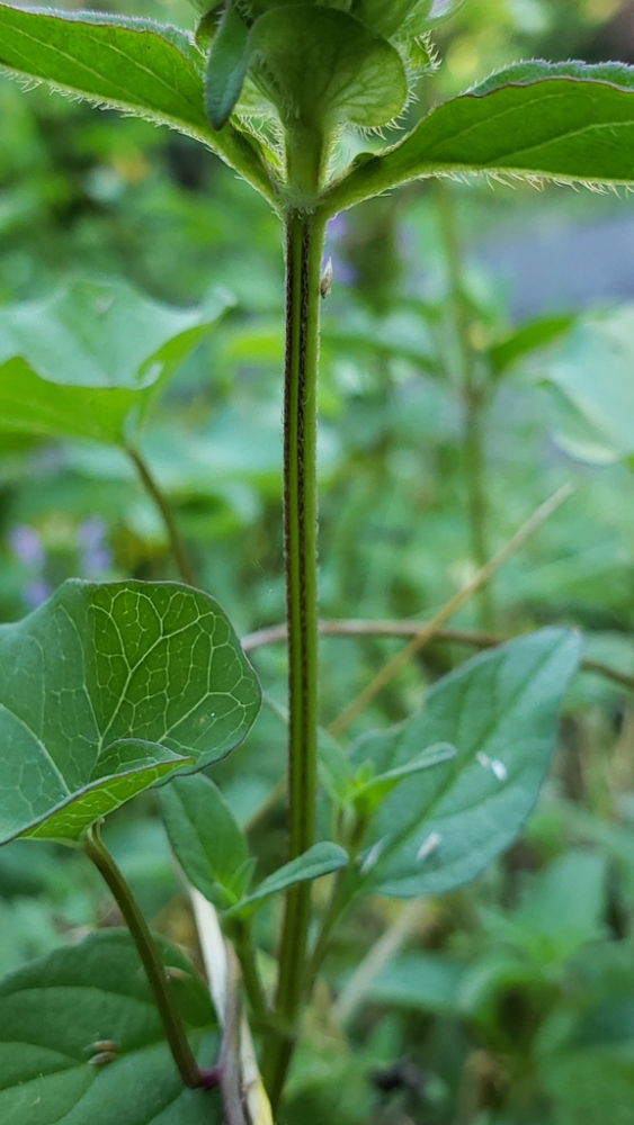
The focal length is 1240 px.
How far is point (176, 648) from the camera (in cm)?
7.2
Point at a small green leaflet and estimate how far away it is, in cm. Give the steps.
Position in the image: (480, 768)
Endpoints: (387, 892), (556, 629)
Size in pixels = √((556 − 387)² + (892 − 629)²) = 313 px
Physical size ≈ 2.2 cm
Depth = focal length × physical size / size in pixels = 1240 × 2.2 / 313 = 8.7 cm
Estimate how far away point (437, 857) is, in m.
0.085
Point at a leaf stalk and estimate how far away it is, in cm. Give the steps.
Position in the image: (149, 960)
Endpoints: (92, 827), (201, 1086)
Size in pixels = √((201 − 92)² + (1086 − 827)²) = 281 px
Physical size ≈ 1.6 cm
Depth = focal length × physical size / size in pixels = 1240 × 1.6 / 281 = 7.1 cm
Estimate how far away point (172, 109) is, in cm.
6.8
